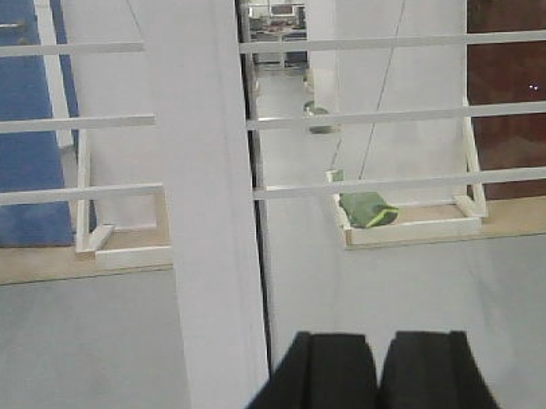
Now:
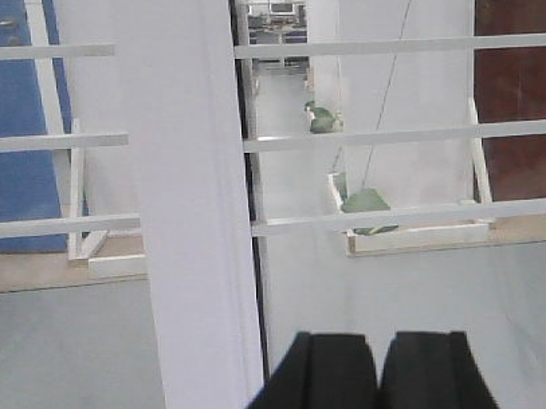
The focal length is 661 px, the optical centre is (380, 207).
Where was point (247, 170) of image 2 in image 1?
[250, 147]
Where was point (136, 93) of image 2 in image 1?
[160, 83]
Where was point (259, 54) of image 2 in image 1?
[261, 50]
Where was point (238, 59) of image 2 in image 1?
[242, 53]
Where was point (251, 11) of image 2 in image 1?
[251, 13]
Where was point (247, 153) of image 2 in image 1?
[250, 133]
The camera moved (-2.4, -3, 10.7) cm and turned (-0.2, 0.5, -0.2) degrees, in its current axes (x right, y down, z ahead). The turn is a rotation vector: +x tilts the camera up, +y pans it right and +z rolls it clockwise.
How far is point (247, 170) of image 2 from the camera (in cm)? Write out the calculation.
Match in image 1: (250, 147)
Lens distortion: small
Without the rotation = (250, 147) rotated by (0.2, -0.5, 0.2) degrees = (244, 144)
Parallax in y = 144 - 170 = -26 px
Pixels from centre = 144 - 207 = -63 px
Depth = (focal length × move down - pixels from centre × move ahead) / parallax = (661 × (-3) - (-63) × 10.7) / (-26) = (-1983 - (-674.1)) / (-26) = -1308.9 / (-26) = 50.3 cm
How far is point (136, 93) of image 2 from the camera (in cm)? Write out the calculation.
Match in image 1: (160, 83)
Lens distortion: small
Without the rotation = (160, 83) rotated by (0.2, -0.5, 0.2) degrees = (154, 79)
Parallax in x = 154 - 136 = 18 px
Pixels from centre = 154 - 380 = -226 px
Depth = (focal length × move right - pixels from centre × move ahead) / parallax = (661 × (-2.4) - (-226) × 10.7) / 18 = (-1586.4 - (-2418.2)) / 18 = 831.8 / 18 = 46.2 cm
